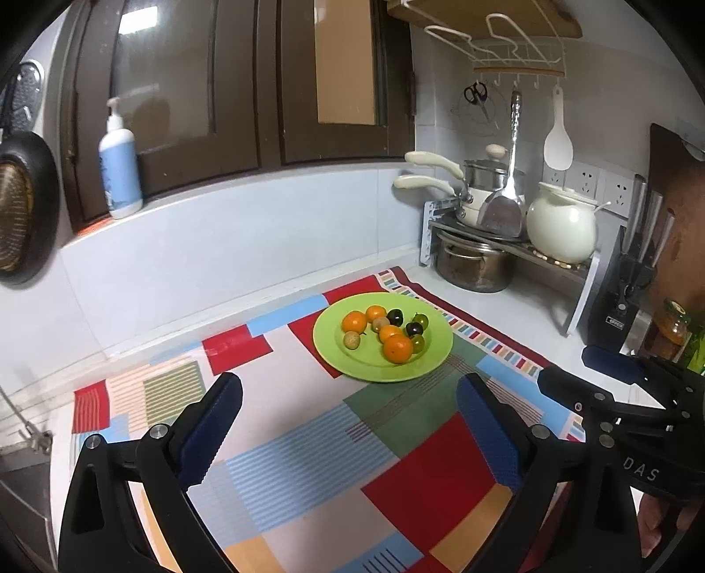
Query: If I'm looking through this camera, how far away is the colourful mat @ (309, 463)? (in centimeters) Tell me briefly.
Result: Maybe 25.0cm.
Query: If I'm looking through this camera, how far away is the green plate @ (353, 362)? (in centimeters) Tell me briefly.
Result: Maybe 36.9cm.
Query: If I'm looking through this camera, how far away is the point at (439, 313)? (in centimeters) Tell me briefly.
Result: Maybe 44.5cm.
